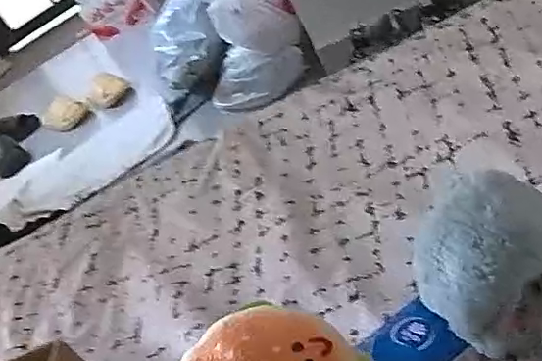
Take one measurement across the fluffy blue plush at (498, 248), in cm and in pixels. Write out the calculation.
Real span ≈ 8.2 cm
Opposite edges: (456, 333), (530, 187)
Span in pixels = √((530 - 456)² + (333 - 187)²) = 164 px
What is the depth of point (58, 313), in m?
0.614
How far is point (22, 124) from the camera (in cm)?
232.8
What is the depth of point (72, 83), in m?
2.525
